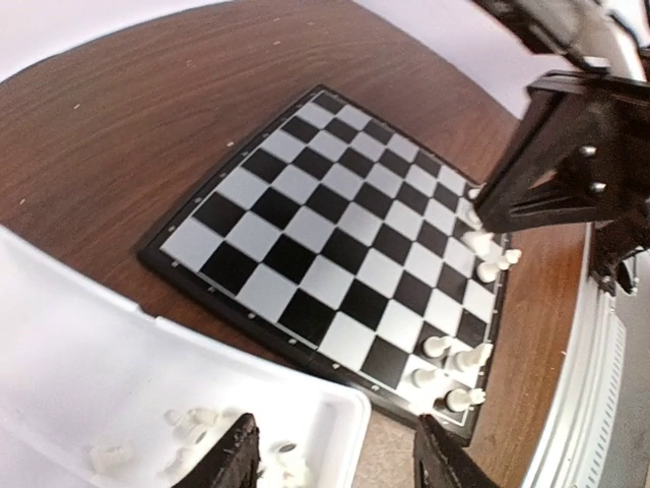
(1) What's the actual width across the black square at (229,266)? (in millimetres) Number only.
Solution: 30
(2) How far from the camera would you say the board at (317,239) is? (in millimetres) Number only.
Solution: 262
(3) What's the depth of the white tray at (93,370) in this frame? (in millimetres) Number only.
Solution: 174
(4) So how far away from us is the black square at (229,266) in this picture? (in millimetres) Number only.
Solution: 228
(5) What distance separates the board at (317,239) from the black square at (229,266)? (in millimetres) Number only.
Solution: 71
